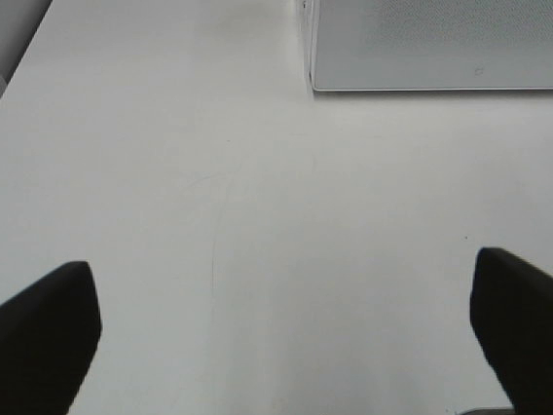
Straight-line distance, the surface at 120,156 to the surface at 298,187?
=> 0.18 m
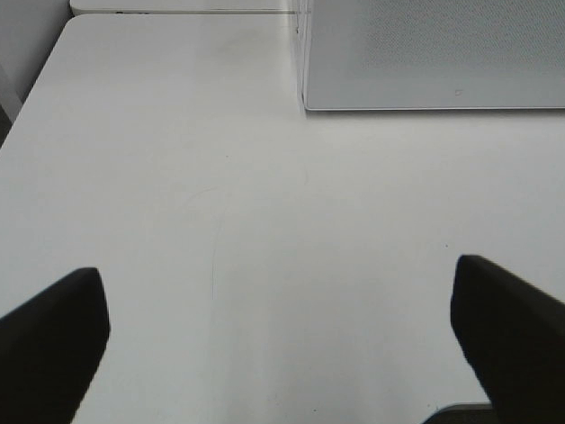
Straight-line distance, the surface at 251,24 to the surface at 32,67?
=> 0.32 m
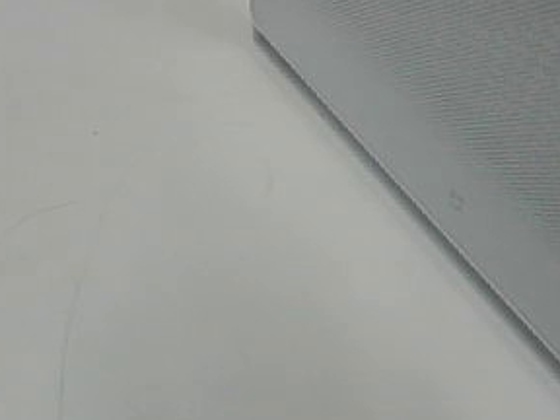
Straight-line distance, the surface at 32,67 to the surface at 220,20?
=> 0.11 m
